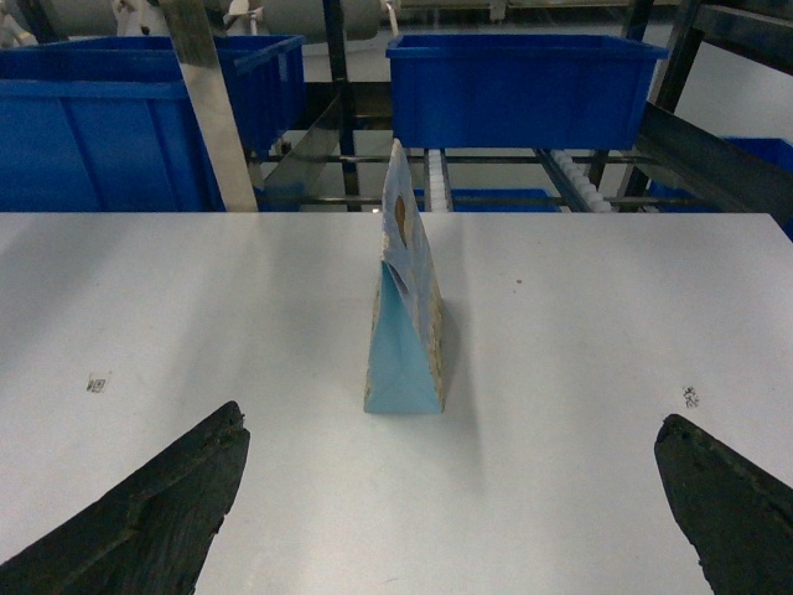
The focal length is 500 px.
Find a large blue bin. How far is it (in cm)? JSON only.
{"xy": [472, 102], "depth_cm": 85.5}
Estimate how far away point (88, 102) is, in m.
0.549
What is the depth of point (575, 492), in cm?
31.3
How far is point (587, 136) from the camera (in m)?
0.882
